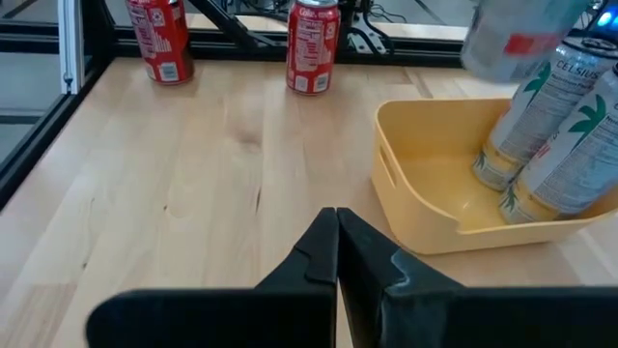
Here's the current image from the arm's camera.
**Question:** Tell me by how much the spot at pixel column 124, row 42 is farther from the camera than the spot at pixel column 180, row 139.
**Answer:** 0.110 m

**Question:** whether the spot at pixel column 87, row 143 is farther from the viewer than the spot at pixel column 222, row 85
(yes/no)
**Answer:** no

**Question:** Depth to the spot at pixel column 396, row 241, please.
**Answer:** 0.289 m

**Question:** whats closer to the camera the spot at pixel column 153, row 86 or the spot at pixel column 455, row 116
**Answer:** the spot at pixel column 455, row 116

